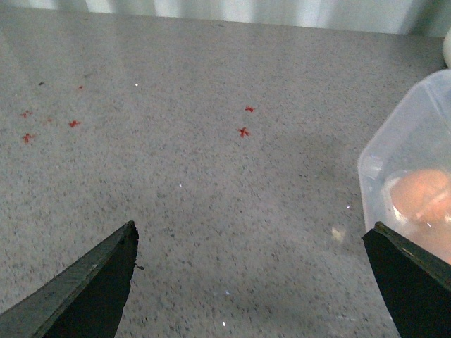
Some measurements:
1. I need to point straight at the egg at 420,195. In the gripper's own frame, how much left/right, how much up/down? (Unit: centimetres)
13 to the right, 5 down
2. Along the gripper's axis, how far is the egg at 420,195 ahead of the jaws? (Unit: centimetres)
9
